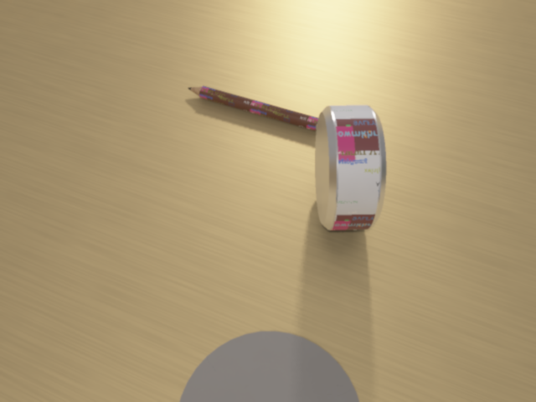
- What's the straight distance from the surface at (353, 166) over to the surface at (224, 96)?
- 18.3 centimeters
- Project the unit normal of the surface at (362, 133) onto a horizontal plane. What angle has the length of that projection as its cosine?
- 76 degrees
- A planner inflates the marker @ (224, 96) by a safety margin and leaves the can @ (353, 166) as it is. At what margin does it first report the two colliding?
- 4.1 centimeters
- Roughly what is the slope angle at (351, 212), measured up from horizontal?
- 84 degrees
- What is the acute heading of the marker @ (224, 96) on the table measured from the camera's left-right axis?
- 23 degrees
